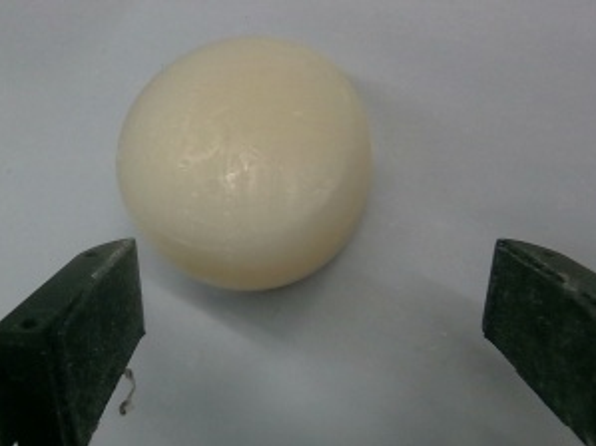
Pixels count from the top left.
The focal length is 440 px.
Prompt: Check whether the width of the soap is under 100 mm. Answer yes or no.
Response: Yes

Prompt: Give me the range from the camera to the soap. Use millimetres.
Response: Somewhere near 101 mm.

